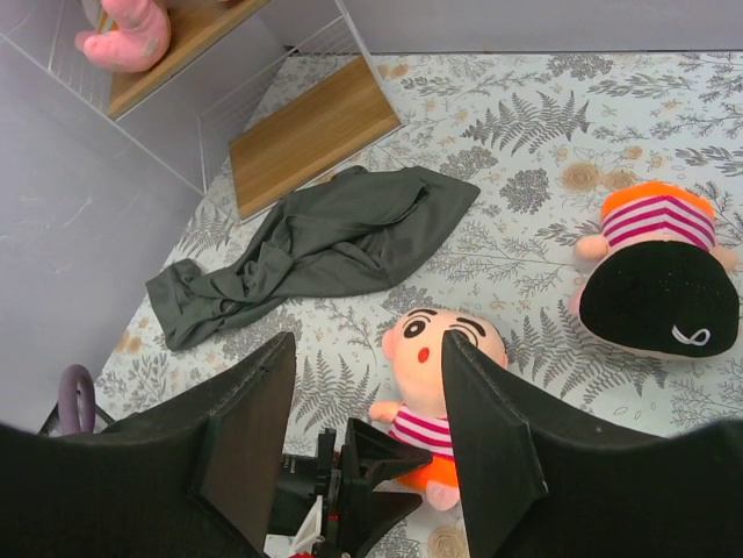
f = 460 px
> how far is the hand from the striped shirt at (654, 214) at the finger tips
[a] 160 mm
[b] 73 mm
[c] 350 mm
[c] 350 mm
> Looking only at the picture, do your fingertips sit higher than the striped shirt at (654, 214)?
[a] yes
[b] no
[b] no
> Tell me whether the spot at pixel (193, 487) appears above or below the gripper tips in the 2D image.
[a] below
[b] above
[a] below
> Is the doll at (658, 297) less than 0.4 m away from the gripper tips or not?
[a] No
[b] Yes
[b] Yes
